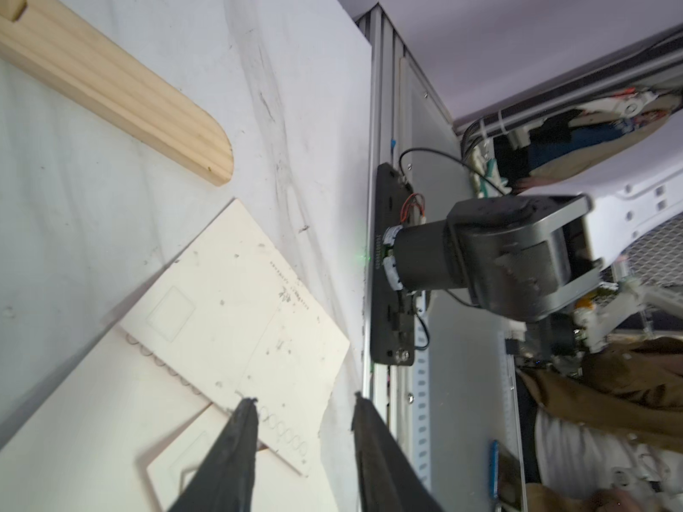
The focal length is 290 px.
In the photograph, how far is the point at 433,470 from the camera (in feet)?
1.11

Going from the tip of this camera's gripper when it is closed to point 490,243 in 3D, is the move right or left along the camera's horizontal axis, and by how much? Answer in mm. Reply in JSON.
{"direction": "right", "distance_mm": 112}

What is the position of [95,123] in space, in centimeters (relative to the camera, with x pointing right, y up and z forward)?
(-11.4, 5.7, 12.0)

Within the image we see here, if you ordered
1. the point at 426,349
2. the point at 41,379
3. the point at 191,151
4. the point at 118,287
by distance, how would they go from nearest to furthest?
the point at 41,379, the point at 118,287, the point at 191,151, the point at 426,349

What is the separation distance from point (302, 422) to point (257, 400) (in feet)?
0.14

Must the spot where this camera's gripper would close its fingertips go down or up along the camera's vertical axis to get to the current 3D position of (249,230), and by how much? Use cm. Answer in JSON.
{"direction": "up", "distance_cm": 6.5}

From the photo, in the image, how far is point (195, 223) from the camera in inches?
6.01

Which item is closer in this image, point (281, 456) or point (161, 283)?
point (161, 283)

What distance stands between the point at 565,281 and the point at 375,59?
0.30 m

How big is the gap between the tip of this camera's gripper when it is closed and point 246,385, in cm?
8.3

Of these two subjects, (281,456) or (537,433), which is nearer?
(281,456)

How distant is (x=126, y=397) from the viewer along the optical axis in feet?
0.38

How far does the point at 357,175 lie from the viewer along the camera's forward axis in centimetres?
29.2

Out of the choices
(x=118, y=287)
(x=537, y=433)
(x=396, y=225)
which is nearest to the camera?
(x=118, y=287)

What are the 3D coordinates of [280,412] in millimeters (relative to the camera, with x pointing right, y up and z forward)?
(-39, -92, 178)

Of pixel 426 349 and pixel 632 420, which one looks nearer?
pixel 426 349

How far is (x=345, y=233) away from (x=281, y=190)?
0.254ft

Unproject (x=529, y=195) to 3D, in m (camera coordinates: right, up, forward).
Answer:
(0.141, 0.043, 0.235)

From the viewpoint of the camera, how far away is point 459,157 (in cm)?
57.5

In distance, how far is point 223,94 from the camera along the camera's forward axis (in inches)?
6.95

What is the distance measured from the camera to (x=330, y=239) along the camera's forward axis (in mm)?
245

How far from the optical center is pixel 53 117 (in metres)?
0.11

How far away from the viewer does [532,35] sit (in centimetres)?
42.9

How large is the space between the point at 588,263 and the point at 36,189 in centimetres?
32.1

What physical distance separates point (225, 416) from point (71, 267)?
100 millimetres

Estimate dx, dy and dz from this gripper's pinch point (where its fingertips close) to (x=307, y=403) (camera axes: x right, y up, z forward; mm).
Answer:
(-14, -46, 104)

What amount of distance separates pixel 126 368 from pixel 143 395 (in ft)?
0.05
